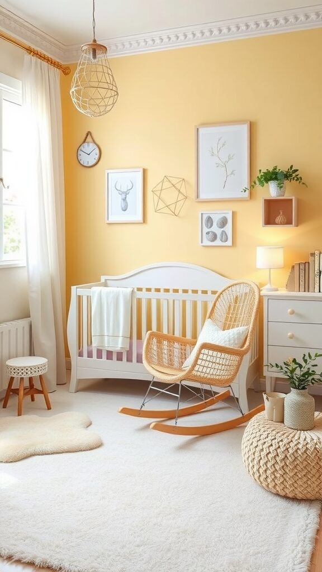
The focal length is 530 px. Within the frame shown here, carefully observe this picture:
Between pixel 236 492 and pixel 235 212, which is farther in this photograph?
pixel 235 212

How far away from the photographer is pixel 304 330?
341cm

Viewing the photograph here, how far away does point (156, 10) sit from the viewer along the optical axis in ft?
11.8

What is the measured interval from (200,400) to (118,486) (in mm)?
1420

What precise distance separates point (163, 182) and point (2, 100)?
1.33 meters

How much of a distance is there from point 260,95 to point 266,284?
1.38 m

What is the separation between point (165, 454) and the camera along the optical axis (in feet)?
9.05

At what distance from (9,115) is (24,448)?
7.95 feet

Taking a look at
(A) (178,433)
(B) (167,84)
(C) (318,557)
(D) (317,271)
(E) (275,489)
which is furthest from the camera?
(B) (167,84)

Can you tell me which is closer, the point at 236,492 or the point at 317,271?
the point at 236,492

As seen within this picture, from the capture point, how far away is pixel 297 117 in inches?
147

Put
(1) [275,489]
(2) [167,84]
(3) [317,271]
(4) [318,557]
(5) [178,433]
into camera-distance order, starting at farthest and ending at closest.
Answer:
1. (2) [167,84]
2. (3) [317,271]
3. (5) [178,433]
4. (1) [275,489]
5. (4) [318,557]

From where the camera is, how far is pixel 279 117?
3.79 meters

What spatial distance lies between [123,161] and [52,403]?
2.00m

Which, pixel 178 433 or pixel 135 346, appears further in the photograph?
pixel 135 346

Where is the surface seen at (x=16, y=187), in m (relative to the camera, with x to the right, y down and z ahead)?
(-1.09, -0.74, 3.95)

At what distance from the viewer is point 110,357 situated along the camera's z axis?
12.7 ft

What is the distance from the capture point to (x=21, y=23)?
3756 mm

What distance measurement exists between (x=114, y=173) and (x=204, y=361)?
197 centimetres

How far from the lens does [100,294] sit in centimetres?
382

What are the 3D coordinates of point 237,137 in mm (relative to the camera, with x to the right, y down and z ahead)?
(570, -1105, 3896)

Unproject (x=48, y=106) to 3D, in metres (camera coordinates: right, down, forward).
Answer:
(-0.87, -1.39, 4.06)

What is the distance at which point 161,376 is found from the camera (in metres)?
3.08
